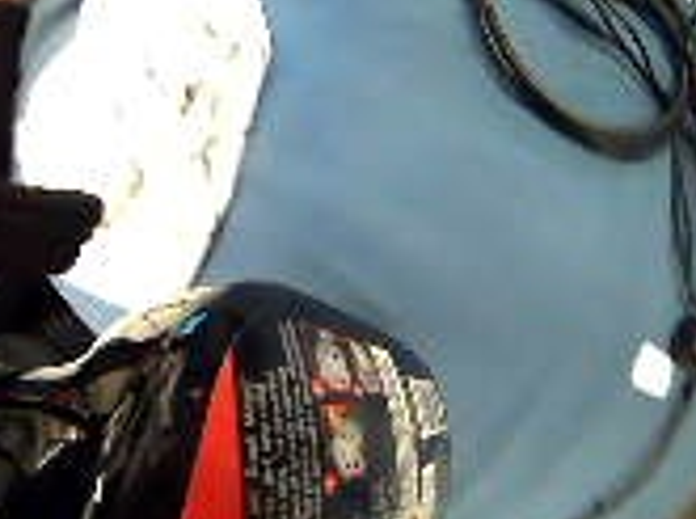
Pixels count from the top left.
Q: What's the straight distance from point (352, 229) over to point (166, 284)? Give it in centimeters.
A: 13.0 cm.
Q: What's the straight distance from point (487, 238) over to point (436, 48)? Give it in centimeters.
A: 11.0 cm.
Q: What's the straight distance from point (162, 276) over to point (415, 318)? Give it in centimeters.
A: 16.7 cm.
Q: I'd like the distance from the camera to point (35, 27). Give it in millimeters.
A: 183 mm.
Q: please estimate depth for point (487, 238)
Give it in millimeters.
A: 181 mm.
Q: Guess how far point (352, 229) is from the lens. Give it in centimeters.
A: 18.6 cm.
